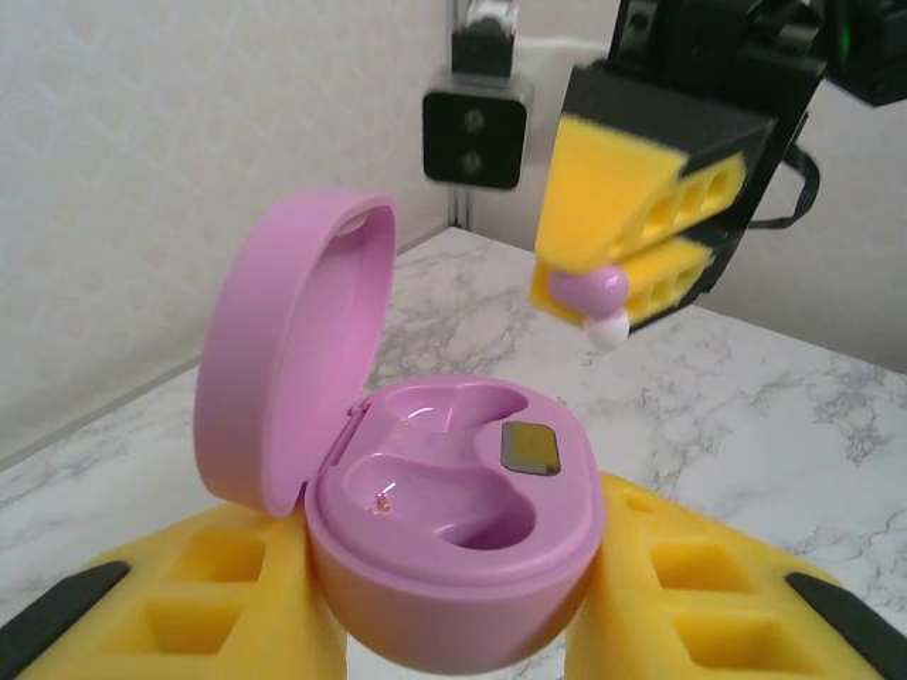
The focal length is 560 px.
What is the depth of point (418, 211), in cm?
90.0
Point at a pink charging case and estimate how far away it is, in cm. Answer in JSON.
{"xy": [448, 489], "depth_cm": 8.0}
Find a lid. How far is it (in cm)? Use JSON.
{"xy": [303, 254], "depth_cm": 6.3}
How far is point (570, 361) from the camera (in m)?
0.624
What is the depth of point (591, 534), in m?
0.071
